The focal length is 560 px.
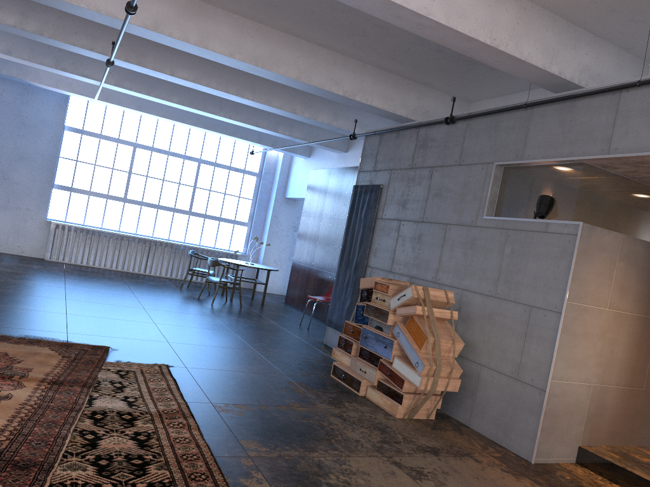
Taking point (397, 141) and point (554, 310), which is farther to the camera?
point (397, 141)

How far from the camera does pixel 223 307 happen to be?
1042cm

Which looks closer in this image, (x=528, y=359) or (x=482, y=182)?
(x=528, y=359)

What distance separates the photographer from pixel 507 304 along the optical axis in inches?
216

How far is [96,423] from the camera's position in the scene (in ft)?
12.7

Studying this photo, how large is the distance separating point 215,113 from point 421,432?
7394mm

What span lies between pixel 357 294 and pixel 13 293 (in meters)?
4.81

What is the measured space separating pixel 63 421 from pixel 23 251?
1006 cm

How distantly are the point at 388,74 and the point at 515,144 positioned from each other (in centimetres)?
254

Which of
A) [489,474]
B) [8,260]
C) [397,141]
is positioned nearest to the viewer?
[489,474]

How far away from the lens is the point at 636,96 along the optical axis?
459 cm

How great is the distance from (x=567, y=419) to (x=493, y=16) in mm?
3591

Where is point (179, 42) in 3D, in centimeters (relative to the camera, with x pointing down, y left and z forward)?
(-243, 193, 640)

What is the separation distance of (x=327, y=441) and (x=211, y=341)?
3289 millimetres

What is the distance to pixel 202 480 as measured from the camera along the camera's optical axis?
3314mm

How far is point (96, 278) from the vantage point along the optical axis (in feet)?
36.0

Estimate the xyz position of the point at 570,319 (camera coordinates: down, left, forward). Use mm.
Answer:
(563, -1948, 4931)

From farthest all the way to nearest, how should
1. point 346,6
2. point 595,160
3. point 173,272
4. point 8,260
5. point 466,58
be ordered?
point 173,272 > point 8,260 > point 466,58 > point 346,6 > point 595,160

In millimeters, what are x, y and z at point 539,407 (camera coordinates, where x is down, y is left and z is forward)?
(1330, -1675, 4927)

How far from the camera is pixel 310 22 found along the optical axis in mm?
6387

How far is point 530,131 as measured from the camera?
559 cm

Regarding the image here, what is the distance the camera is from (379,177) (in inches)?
319
